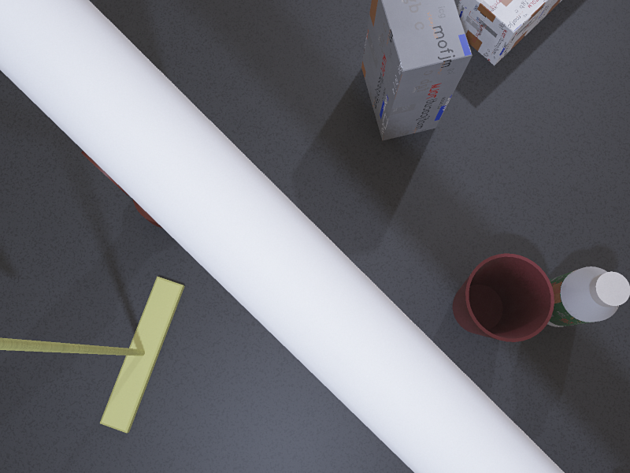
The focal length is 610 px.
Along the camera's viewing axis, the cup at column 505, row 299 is 64.7 cm out.
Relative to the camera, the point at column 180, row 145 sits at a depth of 21.0 cm.
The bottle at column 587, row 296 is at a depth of 55.3 cm.
